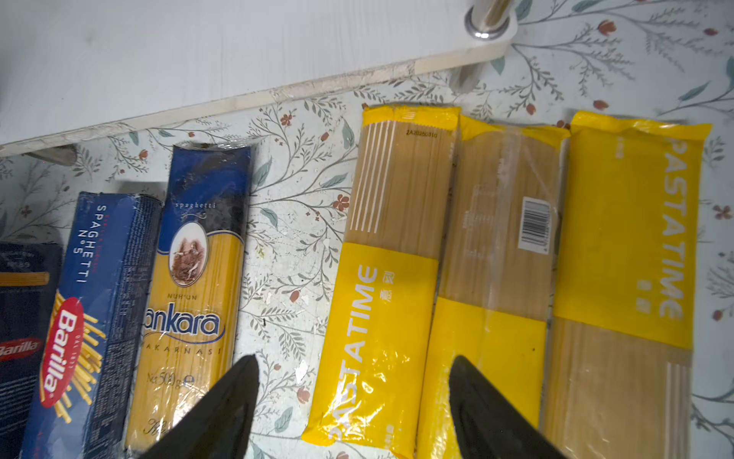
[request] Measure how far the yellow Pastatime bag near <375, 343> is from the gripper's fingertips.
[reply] 11.7 cm.
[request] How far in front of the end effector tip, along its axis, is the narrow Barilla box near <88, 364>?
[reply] 8.8 cm.
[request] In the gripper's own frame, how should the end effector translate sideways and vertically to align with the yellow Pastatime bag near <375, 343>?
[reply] 1.9 cm to the right, 8.3 cm down.
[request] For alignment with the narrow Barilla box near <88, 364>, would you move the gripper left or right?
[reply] Left.
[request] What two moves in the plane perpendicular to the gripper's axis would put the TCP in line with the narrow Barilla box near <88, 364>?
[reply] 22.9 cm to the left, 11.5 cm down.
